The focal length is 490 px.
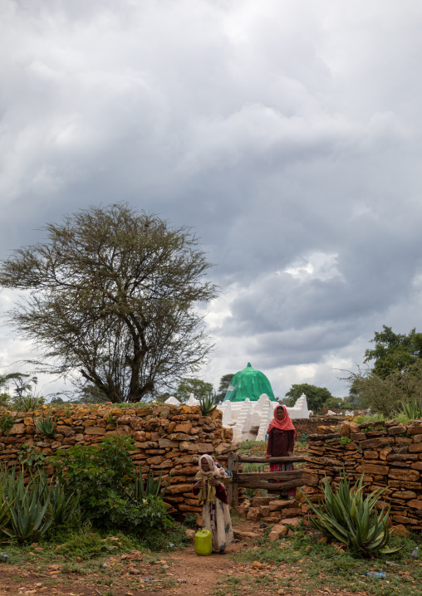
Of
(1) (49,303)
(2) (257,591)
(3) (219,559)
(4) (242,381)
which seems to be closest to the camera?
(2) (257,591)

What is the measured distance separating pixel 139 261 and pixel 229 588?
15.7 metres

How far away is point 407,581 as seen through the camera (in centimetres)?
553

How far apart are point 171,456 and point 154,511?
1.36m

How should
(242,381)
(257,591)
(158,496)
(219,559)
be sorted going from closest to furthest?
(257,591) → (219,559) → (158,496) → (242,381)

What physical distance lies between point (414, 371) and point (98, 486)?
18.2 m

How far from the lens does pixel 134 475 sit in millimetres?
7750

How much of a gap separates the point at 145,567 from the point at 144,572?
21cm

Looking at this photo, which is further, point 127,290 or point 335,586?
point 127,290

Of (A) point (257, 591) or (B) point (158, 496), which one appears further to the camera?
(B) point (158, 496)

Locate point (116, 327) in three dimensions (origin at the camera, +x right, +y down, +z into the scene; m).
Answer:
(-3.87, 1.21, 20.03)

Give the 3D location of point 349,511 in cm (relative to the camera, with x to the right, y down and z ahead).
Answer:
(183, 283, 646)

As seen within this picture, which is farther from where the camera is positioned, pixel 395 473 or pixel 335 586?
pixel 395 473

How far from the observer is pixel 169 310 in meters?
19.7

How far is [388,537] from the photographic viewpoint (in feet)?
20.7

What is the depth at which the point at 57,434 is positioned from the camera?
31.4ft

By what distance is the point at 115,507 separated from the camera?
7090mm

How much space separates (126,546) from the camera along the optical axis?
665cm

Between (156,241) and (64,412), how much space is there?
1136 centimetres

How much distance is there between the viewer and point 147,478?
8.56 m

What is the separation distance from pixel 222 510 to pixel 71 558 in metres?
2.21

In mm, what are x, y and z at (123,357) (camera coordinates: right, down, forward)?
(-3646, 2471, 20312)

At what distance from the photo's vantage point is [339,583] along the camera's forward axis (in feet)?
17.8
